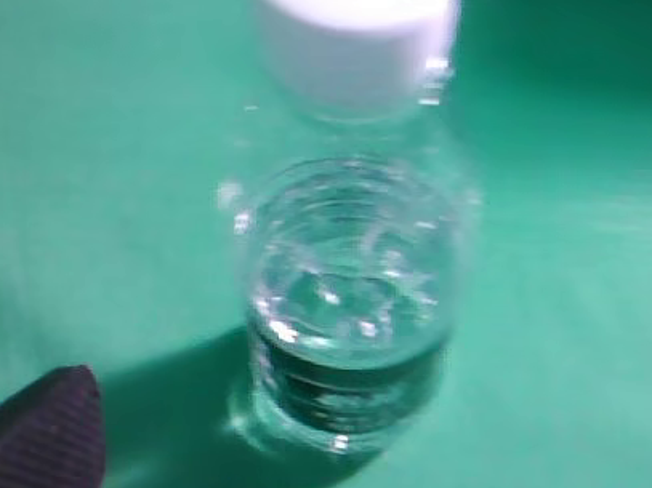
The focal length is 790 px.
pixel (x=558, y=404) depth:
26.9 cm
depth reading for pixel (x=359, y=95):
12.2 cm
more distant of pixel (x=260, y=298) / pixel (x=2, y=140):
pixel (x=2, y=140)
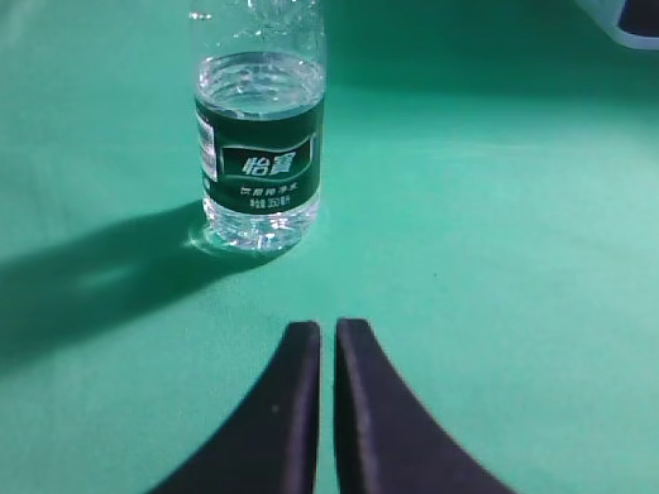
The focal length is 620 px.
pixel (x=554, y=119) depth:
43.2 cm
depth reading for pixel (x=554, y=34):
53.5 cm
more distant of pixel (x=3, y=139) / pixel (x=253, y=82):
pixel (x=3, y=139)
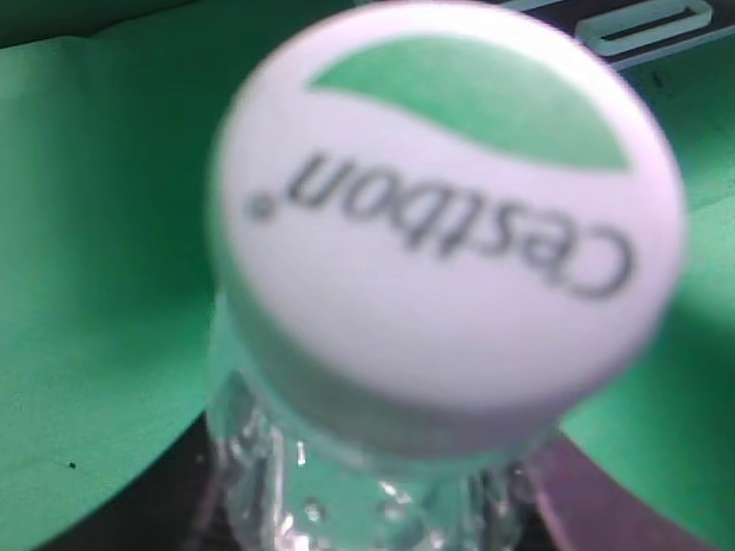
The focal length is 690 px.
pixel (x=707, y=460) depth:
41.1 cm
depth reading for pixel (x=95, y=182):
52.6 cm
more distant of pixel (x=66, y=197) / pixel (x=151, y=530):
pixel (x=66, y=197)
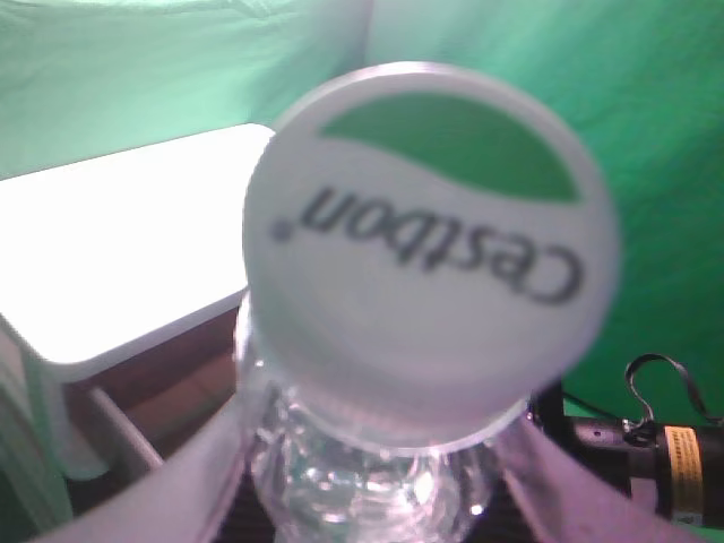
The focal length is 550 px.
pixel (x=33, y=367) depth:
38.9 cm
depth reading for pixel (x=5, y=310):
39.3 cm
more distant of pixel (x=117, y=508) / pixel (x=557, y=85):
pixel (x=557, y=85)
